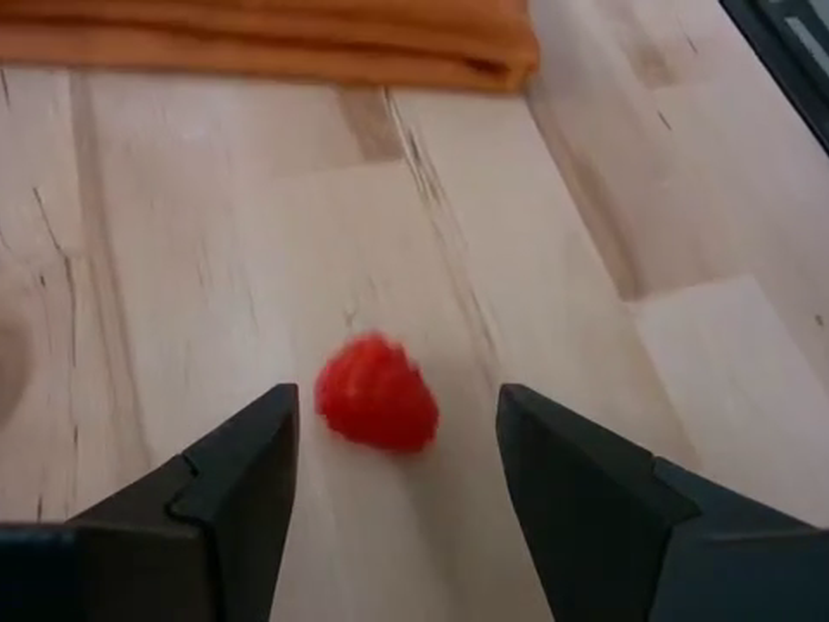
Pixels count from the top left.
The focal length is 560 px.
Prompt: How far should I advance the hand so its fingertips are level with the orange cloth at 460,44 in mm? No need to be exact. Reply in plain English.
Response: 89 millimeters from the fingertips.

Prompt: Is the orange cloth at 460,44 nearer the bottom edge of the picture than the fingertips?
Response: No.

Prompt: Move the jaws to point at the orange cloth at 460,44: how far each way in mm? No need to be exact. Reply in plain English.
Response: Adjust 20 millimeters to the right and 75 millimeters up.

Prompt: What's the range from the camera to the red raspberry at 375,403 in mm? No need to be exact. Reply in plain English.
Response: Approximately 119 millimeters.

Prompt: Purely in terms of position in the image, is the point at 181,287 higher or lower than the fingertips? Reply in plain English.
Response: In the image, the point at 181,287 appears higher than the fingertips.

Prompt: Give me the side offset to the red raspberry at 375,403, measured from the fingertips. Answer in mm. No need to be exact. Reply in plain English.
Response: 6 millimeters to the left, more or less.

